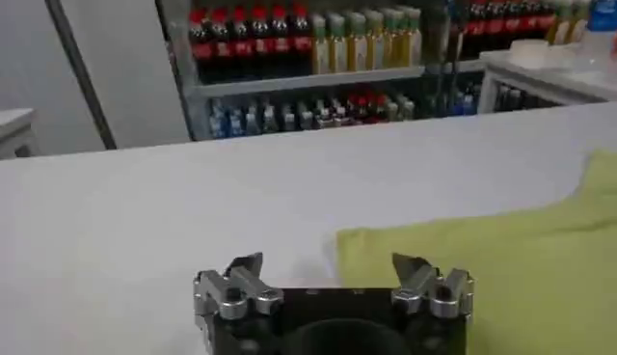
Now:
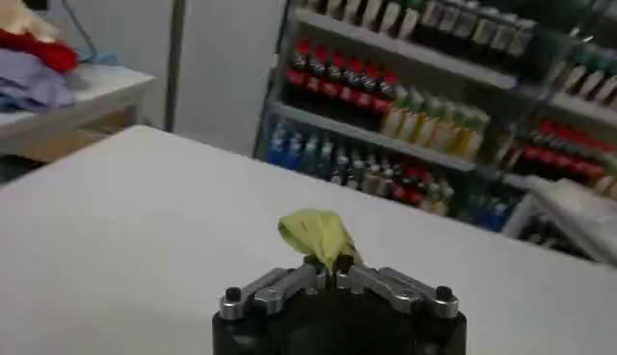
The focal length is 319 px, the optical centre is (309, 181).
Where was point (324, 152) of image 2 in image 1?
[267, 117]
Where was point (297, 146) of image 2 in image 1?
[238, 122]
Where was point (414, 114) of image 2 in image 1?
[341, 39]
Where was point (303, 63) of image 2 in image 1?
[203, 33]
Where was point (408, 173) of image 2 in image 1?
[360, 102]
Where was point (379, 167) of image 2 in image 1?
[330, 109]
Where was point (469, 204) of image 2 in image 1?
[433, 108]
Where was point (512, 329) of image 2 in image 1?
[475, 212]
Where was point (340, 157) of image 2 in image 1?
[286, 116]
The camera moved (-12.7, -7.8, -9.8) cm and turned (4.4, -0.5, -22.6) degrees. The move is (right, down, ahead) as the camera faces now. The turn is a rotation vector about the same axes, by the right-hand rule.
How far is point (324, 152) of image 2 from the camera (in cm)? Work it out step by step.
In image 1: (267, 117)
Lens distortion: small
With the camera's turn undone = (267, 117) rotated by (-4.4, 0.5, 22.6) degrees = (293, 131)
Parallax in x = 293 - 324 = -31 px
Pixels from centre = 293 - 309 = -16 px
Depth = (focal length * move right - pixels from centre * move ahead) / parallax = (319 * (-12.7) - (-16) * (-9.8)) / (-31) = (-4051.3 - 156.8) / (-31) = -4208.1 / (-31) = 135.7 cm
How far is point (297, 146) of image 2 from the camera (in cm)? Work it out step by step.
In image 1: (238, 122)
Lens distortion: small
With the camera's turn undone = (238, 122) rotated by (-4.4, 0.5, 22.6) degrees = (265, 125)
Parallax in x = 265 - 297 = -32 px
Pixels from centre = 265 - 309 = -44 px
Depth = (focal length * move right - pixels from centre * move ahead) / parallax = (319 * (-12.7) - (-44) * (-9.8)) / (-32) = (-4051.3 - 431.2) / (-32) = -4482.5 / (-32) = 140.1 cm
